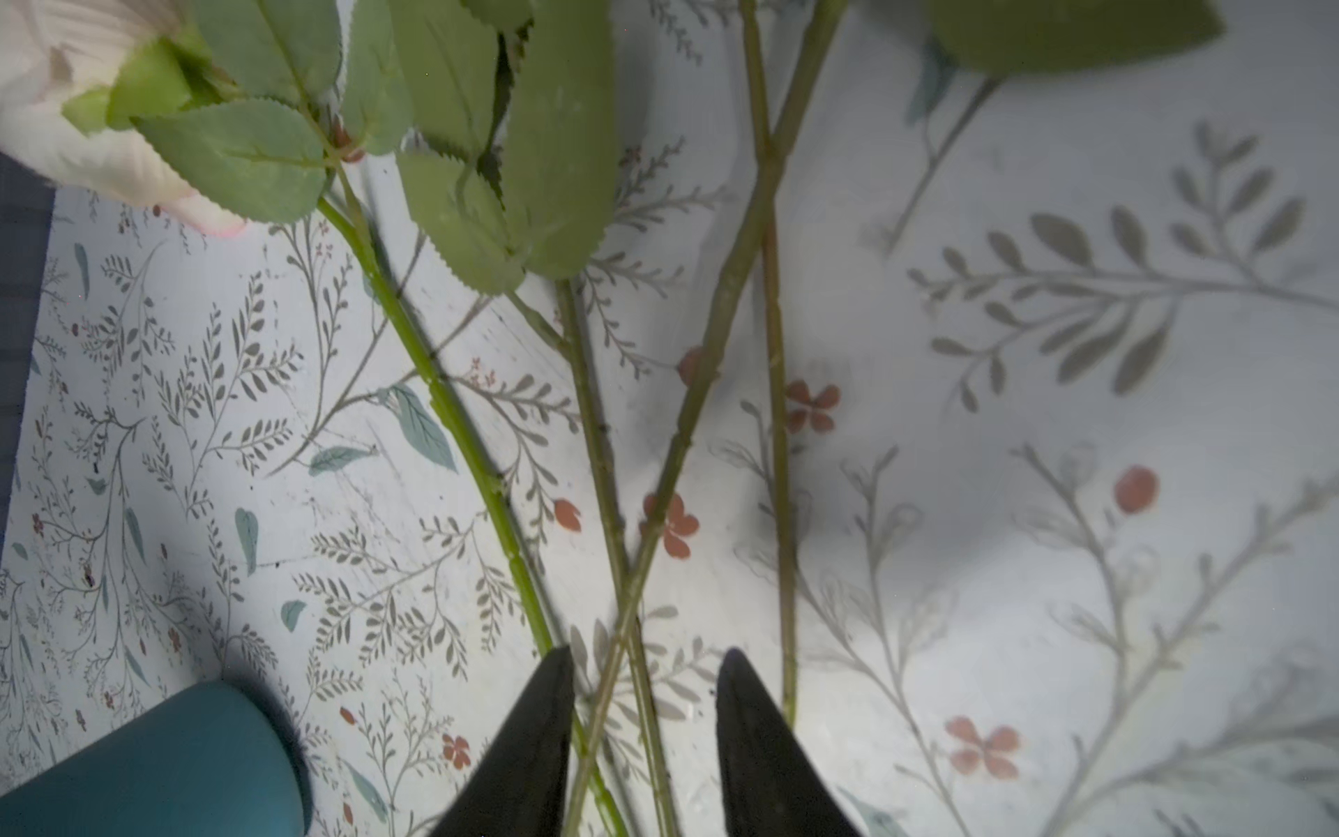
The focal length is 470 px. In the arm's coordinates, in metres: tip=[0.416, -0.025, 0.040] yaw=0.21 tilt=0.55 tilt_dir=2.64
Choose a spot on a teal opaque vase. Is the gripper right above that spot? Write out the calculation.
Teal opaque vase: pixel (192, 771)
Where the gripper would land: (698, 608)
Gap right in the picture ≈ -0.206 m
Gap up in the picture ≈ -0.098 m
Picture right, in the arm's axes = (cos(yaw), sin(yaw)) = (cos(0.21), sin(0.21)) = (0.978, 0.208)
Picture up, in the arm's axes = (-sin(yaw), cos(yaw)) = (-0.208, 0.978)
Move = gap right × picture right + gap up × picture up = -0.206 × (0.978, 0.208) + (-0.098) × (-0.208, 0.978) = (-0.181, -0.139) m
New position = tip + move = (0.416, -0.025) + (-0.181, -0.139) = (0.235, -0.164) m
Distance to move = √((-0.181)² + (-0.139)²) = 0.228 m
Lined up (within 0.02 m)? 0.228 ≥ 0.02, so no
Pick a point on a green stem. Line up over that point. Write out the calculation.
Green stem: pixel (448, 408)
Where the gripper would land: (698, 608)
Gap right in the picture ≈ -0.080 m
Gap up in the picture ≈ 0.045 m
Picture right, in the arm's axes = (cos(yaw), sin(yaw)) = (cos(0.21), sin(0.21)) = (0.978, 0.208)
Picture up, in the arm's axes = (-sin(yaw), cos(yaw)) = (-0.208, 0.978)
Move = gap right × picture right + gap up × picture up = -0.080 × (0.978, 0.208) + 0.045 × (-0.208, 0.978) = (-0.088, 0.027) m
New position = tip + move = (0.416, -0.025) + (-0.088, 0.027) = (0.328, 0.002) m
Distance to move = √((-0.088)² + 0.027²) = 0.092 m
Lined up to begin with (within 0.02 m)? 0.092 ≥ 0.02, so no
